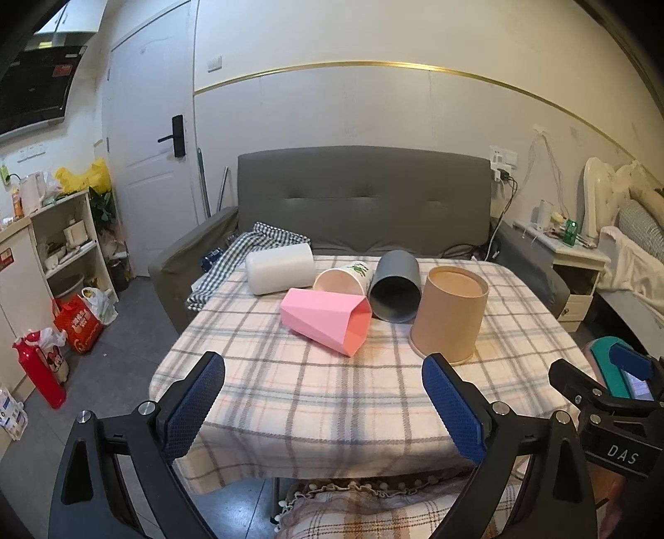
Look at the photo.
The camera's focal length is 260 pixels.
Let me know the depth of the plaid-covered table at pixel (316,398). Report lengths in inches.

8.9 in

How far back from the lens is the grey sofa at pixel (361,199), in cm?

100.4 cm

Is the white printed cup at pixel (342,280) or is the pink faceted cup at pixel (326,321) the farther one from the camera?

the white printed cup

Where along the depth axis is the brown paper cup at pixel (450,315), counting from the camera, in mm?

231 mm

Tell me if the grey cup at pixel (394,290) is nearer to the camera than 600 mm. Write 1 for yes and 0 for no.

1

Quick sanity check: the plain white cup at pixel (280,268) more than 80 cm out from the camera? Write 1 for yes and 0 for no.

0

